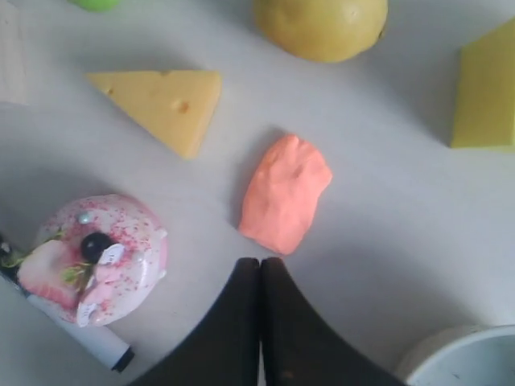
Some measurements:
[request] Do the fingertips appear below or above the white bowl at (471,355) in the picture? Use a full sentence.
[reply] In the picture, the fingertips are above the white bowl at (471,355).
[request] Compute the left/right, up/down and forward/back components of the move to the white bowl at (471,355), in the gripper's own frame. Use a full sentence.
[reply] The fingertips will meet the white bowl at (471,355) after a gripper-frame move of 12.6 cm right, 10.8 cm down and 8.3 cm forward.
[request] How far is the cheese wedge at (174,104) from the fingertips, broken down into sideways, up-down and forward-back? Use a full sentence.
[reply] Getting the fingertips onto the cheese wedge at (174,104) requires moving 4.7 cm left, 3.4 cm up and 12.5 cm forward.
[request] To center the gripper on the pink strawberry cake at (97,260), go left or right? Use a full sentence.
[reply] The pink strawberry cake at (97,260) lies to the gripper's left.
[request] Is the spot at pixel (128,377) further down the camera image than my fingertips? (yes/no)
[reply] Yes.
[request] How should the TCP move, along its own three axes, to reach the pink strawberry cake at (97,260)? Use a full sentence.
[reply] The TCP reaches the pink strawberry cake at (97,260) after a tool-frame translation of 8.3 cm left, 3.9 cm down and 7.8 cm forward.
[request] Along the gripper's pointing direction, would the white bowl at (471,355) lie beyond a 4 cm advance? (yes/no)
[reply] yes
